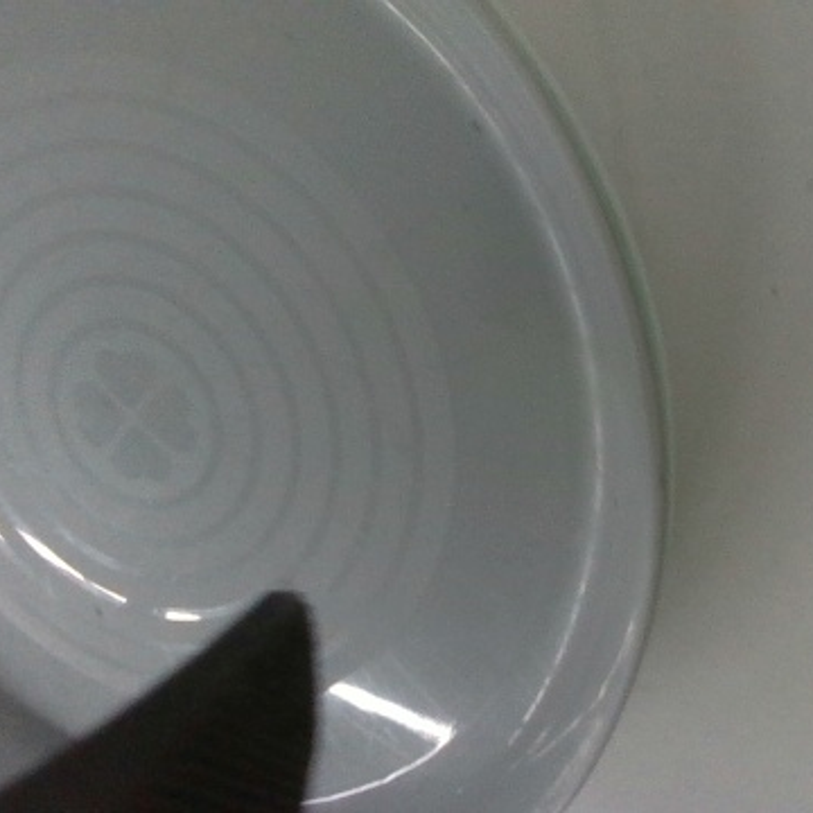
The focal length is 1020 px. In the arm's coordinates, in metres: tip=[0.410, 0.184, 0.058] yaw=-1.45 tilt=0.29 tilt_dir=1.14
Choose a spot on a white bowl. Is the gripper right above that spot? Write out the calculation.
White bowl: at (226, 360)
Spot straight below the gripper: (619, 570)
Error right in the picture ≈ -0.068 m
Error up in the picture ≈ 0.029 m
Picture right, in the arm's axes = (cos(yaw), sin(yaw)) = (cos(-1.45), sin(-1.45)) = (0.121, -0.993)
Picture up, in the arm's axes = (-sin(yaw), cos(yaw)) = (0.993, 0.121)
Move = error right × picture right + error up × picture up = -0.068 × (0.121, -0.993) + 0.029 × (0.993, 0.121) = (0.021, 0.071) m
Goal = tip + move = (0.410, 0.184) + (0.021, 0.071) = (0.431, 0.255) m
Distance to move = √(0.021² + 0.071²) = 0.074 m
Lined up (within 0.02 m)? 0.074 ≥ 0.02, so no
